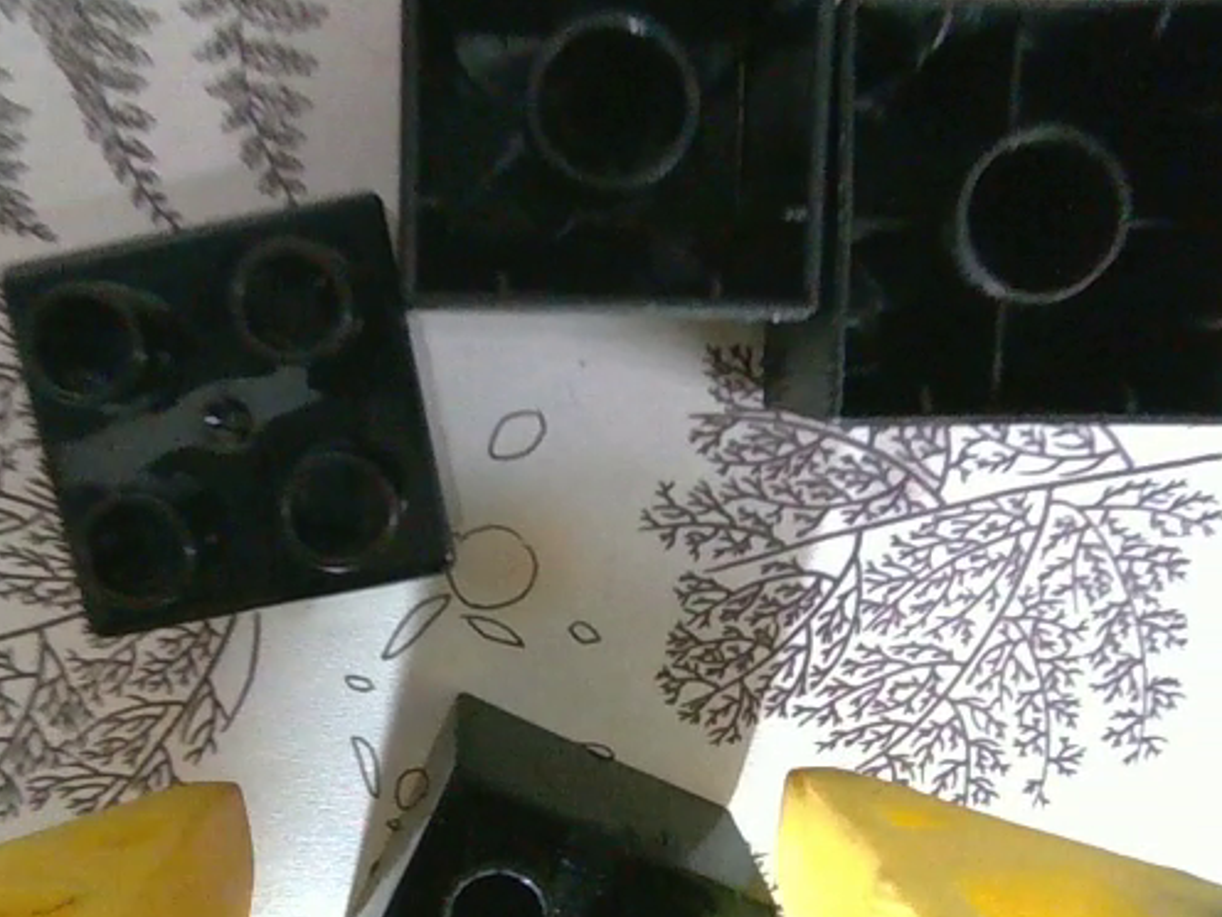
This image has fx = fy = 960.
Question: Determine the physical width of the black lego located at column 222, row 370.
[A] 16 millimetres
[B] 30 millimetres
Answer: B

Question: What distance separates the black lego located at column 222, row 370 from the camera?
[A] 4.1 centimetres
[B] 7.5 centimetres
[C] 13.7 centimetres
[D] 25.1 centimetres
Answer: B

